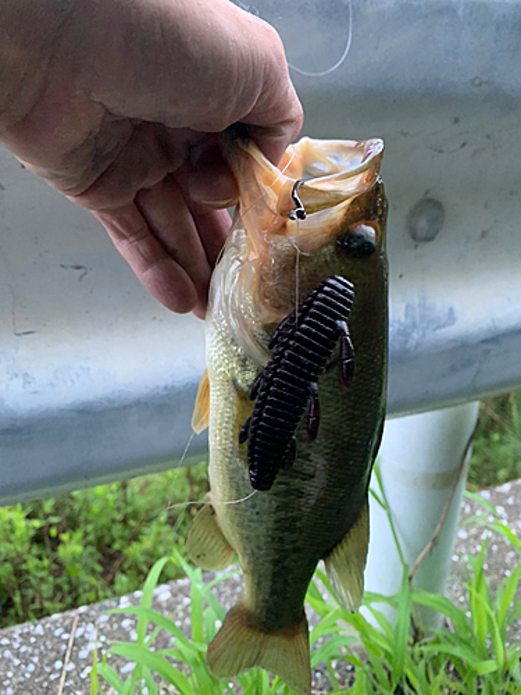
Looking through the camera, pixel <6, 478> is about 48 centimeters away.
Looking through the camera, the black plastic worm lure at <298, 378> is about 39 centimeters away.
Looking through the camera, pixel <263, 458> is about 40 centimeters away.
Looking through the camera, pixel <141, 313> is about 52 centimeters away.
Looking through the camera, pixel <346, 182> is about 43 centimeters away.
